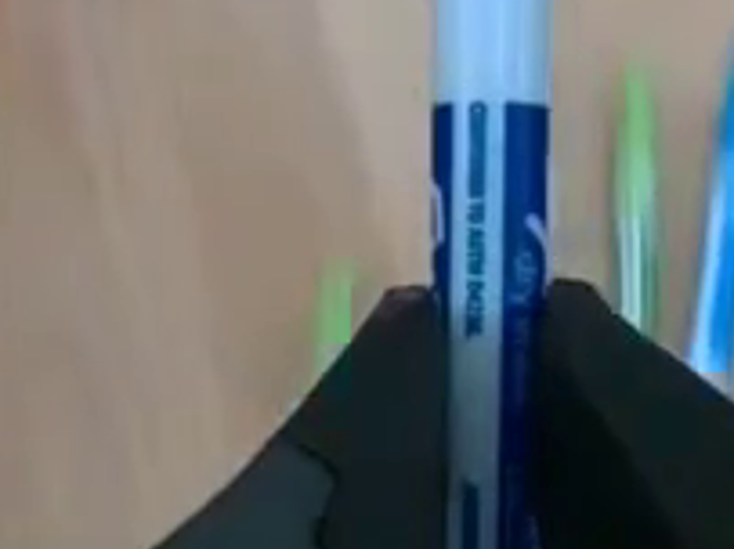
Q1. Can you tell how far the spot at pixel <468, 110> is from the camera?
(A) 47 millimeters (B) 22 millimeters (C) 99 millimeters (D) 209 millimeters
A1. C

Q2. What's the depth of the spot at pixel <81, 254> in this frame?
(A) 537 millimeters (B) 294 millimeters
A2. B

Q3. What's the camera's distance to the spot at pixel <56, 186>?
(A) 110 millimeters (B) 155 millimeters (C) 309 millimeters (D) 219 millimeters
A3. C

